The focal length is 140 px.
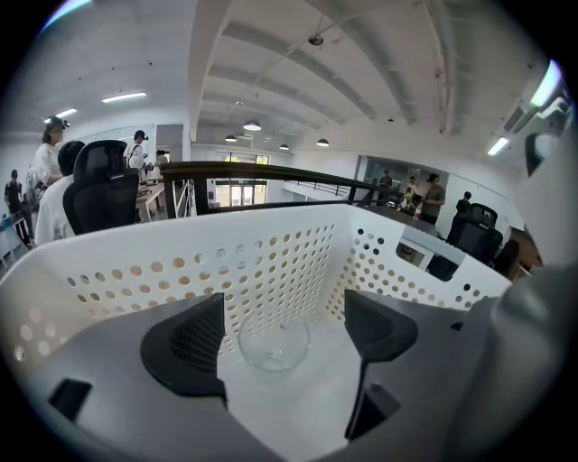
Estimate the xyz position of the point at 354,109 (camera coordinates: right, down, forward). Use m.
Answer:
(2.365, -4.174, 3.623)

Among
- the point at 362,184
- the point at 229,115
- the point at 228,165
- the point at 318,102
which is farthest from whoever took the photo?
the point at 229,115

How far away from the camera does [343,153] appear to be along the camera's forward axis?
524.1 cm

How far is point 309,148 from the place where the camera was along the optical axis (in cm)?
631.9

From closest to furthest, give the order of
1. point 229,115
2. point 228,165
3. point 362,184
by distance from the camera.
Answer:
point 228,165, point 362,184, point 229,115

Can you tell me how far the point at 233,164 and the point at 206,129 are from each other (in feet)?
21.60

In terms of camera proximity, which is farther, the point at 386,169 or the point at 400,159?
the point at 386,169

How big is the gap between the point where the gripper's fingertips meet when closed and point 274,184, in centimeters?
811.0

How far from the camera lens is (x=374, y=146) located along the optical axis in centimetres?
424.6

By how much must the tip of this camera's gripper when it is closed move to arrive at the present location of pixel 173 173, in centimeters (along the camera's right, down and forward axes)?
(-49.1, -28.3, 34.8)

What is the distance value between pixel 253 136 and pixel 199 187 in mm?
6666

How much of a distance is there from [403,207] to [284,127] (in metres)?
6.11

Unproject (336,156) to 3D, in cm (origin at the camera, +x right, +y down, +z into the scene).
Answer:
(218.5, -317.7, 549.9)

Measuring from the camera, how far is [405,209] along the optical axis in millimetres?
2269

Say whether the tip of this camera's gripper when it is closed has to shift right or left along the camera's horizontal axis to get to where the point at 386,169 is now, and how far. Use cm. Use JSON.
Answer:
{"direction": "right", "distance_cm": 405.1}

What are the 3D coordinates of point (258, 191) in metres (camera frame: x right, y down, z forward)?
(-1.692, -2.111, 7.794)

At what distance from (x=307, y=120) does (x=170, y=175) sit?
21.888ft

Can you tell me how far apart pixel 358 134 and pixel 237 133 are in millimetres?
5258

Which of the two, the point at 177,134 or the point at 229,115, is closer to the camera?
the point at 177,134

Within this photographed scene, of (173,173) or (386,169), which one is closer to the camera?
(173,173)

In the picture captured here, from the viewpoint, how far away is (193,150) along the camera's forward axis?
4.95 meters

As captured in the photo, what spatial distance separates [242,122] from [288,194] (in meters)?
4.54

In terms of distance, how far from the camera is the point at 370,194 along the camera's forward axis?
4606mm

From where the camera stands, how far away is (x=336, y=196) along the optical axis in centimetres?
618.2

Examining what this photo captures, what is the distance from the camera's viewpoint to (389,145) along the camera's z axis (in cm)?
382.1

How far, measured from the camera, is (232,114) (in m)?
4.31
